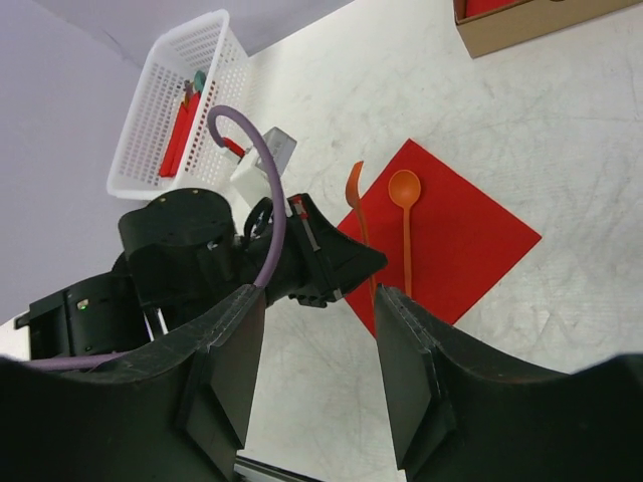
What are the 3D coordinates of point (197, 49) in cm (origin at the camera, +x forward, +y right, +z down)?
(78.7, -24.5, -38.1)

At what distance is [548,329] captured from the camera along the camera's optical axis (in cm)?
35.8

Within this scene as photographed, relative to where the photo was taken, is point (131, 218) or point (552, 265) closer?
point (131, 218)

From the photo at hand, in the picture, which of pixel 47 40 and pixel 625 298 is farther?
pixel 47 40

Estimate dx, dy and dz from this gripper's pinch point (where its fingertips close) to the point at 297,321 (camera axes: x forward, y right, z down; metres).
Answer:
(0.386, -0.026, 0.092)

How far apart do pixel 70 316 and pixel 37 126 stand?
625 mm

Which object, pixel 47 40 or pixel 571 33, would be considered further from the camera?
pixel 47 40

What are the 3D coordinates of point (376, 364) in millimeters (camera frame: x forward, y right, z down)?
(451, 65, 142)

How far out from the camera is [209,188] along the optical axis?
0.696 m

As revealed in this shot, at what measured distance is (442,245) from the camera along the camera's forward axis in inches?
17.24

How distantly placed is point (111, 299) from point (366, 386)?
29.4 cm

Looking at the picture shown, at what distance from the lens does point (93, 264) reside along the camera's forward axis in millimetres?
774

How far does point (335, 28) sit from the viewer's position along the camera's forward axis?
0.648 meters

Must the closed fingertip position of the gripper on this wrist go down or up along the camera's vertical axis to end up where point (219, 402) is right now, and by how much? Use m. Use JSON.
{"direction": "down", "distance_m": 0.018}

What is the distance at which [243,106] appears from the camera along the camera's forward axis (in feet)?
2.437

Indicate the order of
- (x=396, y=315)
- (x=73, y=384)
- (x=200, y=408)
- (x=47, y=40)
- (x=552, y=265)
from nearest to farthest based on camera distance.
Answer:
(x=73, y=384)
(x=200, y=408)
(x=396, y=315)
(x=552, y=265)
(x=47, y=40)

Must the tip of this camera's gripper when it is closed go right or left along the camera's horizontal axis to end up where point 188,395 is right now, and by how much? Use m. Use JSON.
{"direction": "left", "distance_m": 0.020}

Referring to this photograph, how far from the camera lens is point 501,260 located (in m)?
0.397

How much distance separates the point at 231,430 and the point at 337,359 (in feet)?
1.302

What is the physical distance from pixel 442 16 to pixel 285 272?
0.426 metres

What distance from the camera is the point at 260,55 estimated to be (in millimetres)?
760

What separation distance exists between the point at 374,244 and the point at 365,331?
0.350 ft

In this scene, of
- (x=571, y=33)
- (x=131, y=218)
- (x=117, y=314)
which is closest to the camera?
(x=131, y=218)

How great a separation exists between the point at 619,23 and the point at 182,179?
582mm

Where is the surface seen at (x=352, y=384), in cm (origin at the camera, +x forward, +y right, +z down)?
(46.2, 3.8, 16.9)

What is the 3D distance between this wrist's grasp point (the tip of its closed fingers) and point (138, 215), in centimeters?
14.6

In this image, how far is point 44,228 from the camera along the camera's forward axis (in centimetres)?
71.1
